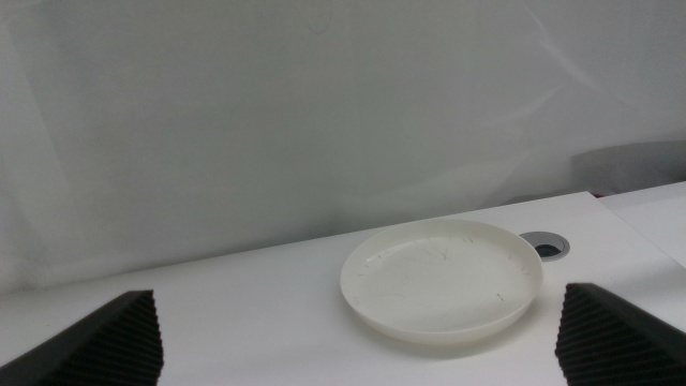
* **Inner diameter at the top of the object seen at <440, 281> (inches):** 7
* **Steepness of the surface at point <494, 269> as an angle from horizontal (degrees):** 8
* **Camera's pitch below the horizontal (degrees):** 22
